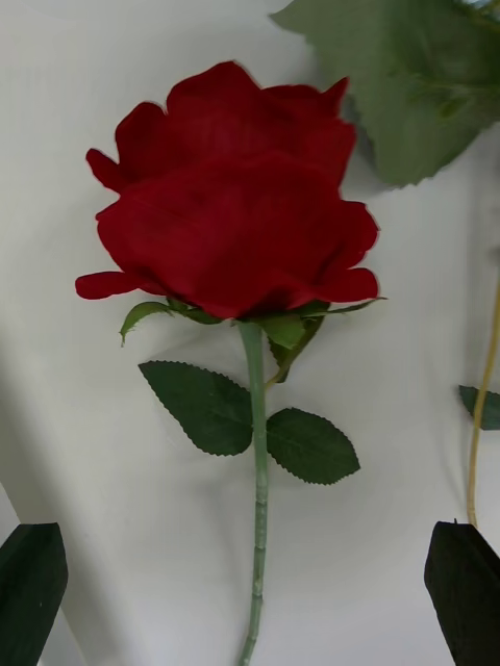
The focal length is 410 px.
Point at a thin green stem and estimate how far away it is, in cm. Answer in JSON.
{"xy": [260, 480], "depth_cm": 17.8}
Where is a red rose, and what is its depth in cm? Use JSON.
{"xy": [285, 200], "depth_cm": 10.0}
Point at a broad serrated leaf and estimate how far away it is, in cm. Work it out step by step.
Pixel: (307, 447)
Endpoints: (291, 473), (330, 423)
Size in the image = √((330 - 291)² + (473 - 423)²) = 63 px
Physical size ≈ 3.0 cm
Distance = focal length × physical size / size in the image = 410 × 3.0 / 63 = 19.5 cm
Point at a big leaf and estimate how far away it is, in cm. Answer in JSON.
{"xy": [421, 86], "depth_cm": 15.5}
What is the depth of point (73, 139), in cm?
14.7
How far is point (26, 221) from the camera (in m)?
0.151
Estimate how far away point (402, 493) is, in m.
0.214
